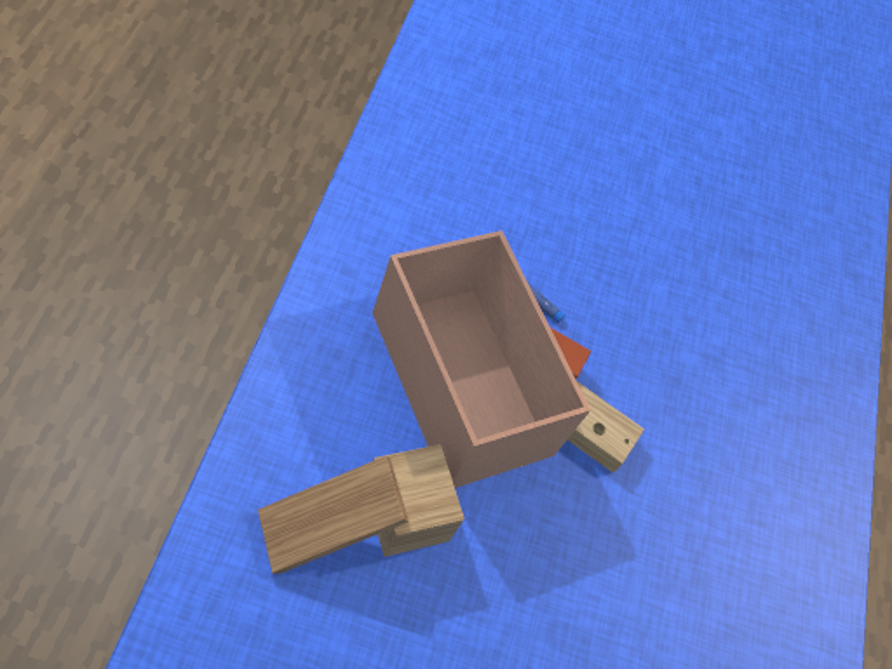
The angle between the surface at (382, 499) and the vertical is 57 deg.
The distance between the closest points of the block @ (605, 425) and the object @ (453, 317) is 0.3 in.
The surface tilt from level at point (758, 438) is 0 deg.
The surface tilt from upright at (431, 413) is 0 deg.
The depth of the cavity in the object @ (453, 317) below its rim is 4.0 in.
